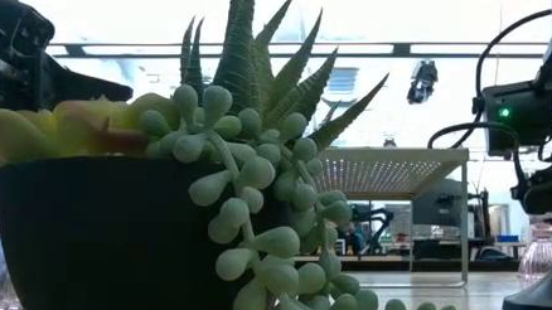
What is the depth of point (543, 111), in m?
0.423
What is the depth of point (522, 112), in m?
0.429
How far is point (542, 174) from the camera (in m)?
0.451
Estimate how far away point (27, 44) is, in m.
0.399
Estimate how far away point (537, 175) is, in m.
0.448
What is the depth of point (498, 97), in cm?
44.8
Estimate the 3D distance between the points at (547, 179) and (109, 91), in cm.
45.8
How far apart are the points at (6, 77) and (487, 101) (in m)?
0.458
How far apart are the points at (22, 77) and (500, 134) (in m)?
0.463
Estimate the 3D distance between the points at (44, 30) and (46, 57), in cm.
6.4
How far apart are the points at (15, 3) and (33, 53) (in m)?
0.062
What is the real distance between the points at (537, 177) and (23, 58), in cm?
51.4
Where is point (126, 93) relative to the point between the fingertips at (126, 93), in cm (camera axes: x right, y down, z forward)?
0.1, 0.1, -0.3
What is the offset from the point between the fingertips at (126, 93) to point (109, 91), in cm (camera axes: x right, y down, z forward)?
-1.2, 0.0, -1.0
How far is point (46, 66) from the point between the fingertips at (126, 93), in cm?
6.9
